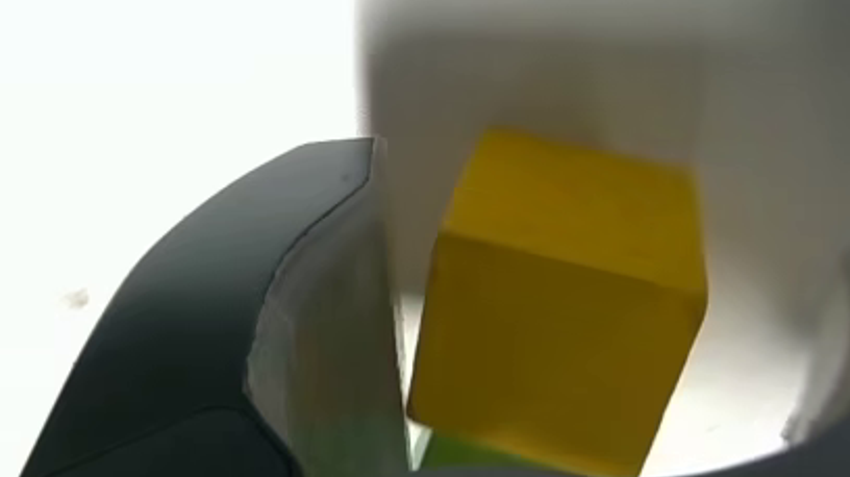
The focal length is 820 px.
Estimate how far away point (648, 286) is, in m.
0.11
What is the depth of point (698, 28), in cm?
13.4
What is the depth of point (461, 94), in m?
0.15
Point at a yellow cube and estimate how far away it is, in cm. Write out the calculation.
Pixel: (561, 307)
Opposite edges: (430, 277), (694, 335)
Size in pixels = sqrt((694 - 430)**2 + (335 - 277)**2) = 270 px
Real size ~ 3.7 cm
Distance = focal length * real size / size in pixels = 820 * 3.7 / 270 = 11.2 cm
